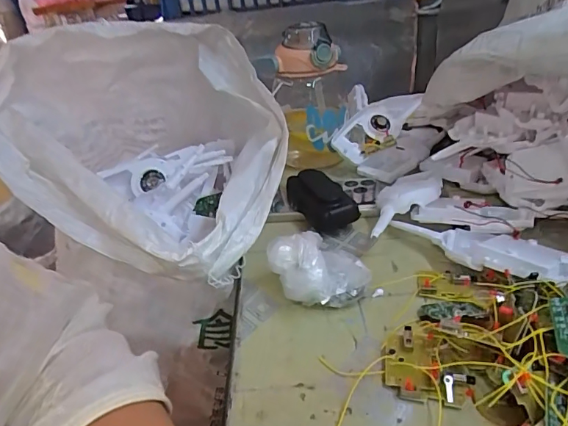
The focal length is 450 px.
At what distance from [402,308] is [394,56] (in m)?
0.801

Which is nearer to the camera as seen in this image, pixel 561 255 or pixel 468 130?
pixel 561 255

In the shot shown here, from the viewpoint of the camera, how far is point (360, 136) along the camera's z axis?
0.626 meters

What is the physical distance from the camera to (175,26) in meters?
0.534

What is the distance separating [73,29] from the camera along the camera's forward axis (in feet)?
1.553

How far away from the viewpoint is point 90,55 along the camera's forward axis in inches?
19.85

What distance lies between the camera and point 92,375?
0.254 metres

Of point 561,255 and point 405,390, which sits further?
point 561,255

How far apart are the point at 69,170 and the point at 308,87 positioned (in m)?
0.321

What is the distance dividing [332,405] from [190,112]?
452 mm

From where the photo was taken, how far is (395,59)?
1.028 metres

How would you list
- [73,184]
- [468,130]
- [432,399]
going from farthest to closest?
[468,130], [73,184], [432,399]

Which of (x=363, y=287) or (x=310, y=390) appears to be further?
(x=363, y=287)

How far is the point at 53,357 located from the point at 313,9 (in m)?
1.000

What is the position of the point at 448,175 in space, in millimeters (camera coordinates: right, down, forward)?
(193, -45, 519)

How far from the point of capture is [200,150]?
0.493 meters

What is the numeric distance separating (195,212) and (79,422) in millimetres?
325

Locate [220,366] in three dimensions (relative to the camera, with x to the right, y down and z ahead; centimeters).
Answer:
(-6.7, 16.3, 48.8)

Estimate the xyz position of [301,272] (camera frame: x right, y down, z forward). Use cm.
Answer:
(1.4, 4.7, 35.9)

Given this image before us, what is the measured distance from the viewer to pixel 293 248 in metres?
0.369

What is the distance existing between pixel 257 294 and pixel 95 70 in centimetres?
33.5

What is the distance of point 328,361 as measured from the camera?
1.074ft

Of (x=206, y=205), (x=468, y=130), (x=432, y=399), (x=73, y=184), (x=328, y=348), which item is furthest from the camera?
(x=206, y=205)
